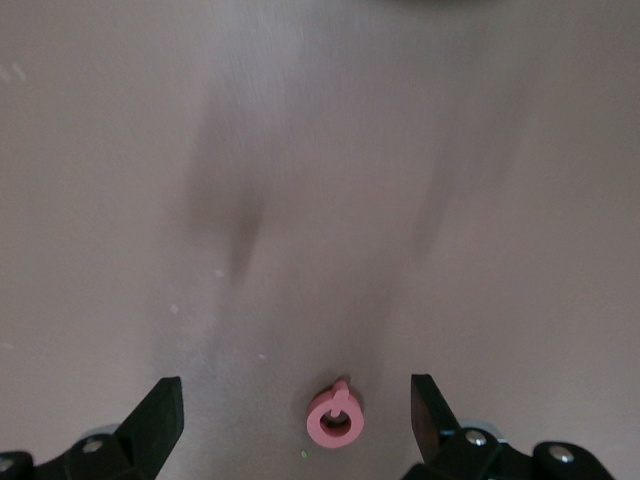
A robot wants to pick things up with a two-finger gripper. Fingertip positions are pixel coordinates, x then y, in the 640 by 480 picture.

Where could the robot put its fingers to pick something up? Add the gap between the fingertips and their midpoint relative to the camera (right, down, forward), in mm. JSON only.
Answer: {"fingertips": [[289, 425], [378, 407]], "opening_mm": 54, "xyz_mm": [7, 103, 227]}

